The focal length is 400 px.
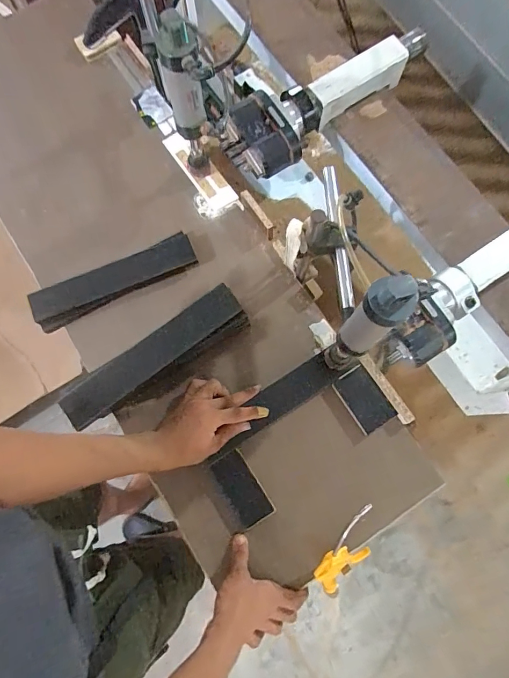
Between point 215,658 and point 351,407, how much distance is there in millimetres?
371

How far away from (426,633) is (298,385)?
1235 mm

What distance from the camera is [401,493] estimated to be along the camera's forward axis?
622 mm

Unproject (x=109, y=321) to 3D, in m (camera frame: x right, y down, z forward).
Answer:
(-0.254, -0.031, 0.698)

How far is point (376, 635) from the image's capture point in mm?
1336

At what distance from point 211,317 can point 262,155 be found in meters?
0.360

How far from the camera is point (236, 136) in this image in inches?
28.88

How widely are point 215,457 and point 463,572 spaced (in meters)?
1.242

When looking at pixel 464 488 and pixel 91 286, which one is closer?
pixel 91 286

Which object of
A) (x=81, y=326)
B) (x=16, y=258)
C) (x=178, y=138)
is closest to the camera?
(x=81, y=326)

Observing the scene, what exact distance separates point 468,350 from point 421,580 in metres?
0.888

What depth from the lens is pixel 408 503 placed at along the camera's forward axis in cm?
62.2

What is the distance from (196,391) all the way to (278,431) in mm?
146

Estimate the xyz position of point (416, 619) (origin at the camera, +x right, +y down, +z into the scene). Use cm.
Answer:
(54.3, 94.2, 133.3)

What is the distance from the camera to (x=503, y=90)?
1243 mm

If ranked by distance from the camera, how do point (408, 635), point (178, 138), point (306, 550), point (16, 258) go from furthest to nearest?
point (16, 258) > point (408, 635) > point (178, 138) > point (306, 550)

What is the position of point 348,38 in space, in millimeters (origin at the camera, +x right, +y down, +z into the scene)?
(439, -1403, 1854)

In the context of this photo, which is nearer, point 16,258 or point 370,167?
point 370,167

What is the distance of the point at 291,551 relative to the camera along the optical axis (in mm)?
614

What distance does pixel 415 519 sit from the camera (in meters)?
1.451

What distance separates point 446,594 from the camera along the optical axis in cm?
135.1

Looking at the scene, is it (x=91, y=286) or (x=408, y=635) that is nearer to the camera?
(x=91, y=286)

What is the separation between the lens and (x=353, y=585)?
4.750 feet
